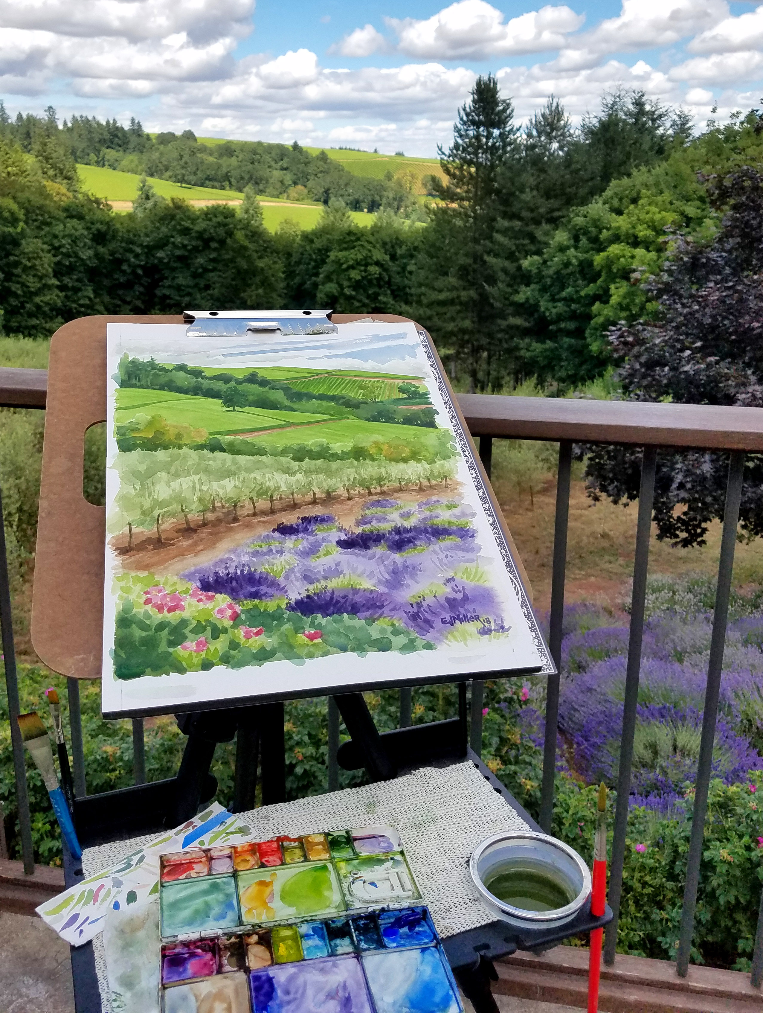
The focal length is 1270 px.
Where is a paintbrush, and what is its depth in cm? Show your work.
Pixel: (49, 775)
Endpoints: (26, 714), (78, 857)
Size in the image = sqrt((78 - 26)**2 + (857 - 714)**2) = 152 px
Physical size ~ 14.6 cm
Distance = focal length * physical size / size in the image = 1270 * 14.6 / 152 = 122.0 cm
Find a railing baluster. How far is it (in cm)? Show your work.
Pixel: (712, 706)
Endpoints: (680, 973), (737, 451)
Size in the image = sqrt((737 - 680)**2 + (973 - 451)**2) = 525 px
Physical size ~ 73.0 cm
Distance = focal length * physical size / size in the image = 1270 * 73.0 / 525 = 176.6 cm
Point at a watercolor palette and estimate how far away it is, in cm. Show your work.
Pixel: (284, 879)
Endpoints: (160, 898), (407, 863)
Size in the image = sqrt((407 - 160)**2 + (898 - 863)**2) = 249 px
Physical size ~ 22.0 cm
Distance = focal length * physical size / size in the image = 1270 * 22.0 / 249 = 112.2 cm
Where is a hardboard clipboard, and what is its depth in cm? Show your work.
Pixel: (87, 521)
Endpoints: (39, 545), (391, 314)
Size in the image = sqrt((391 - 39)**2 + (545 - 314)**2) = 421 px
Physical size ~ 42.4 cm
Distance = focal length * physical size / size in the image = 1270 * 42.4 / 421 = 127.9 cm
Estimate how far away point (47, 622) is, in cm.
121.9
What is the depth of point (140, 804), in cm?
133.1
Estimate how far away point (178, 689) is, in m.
1.163
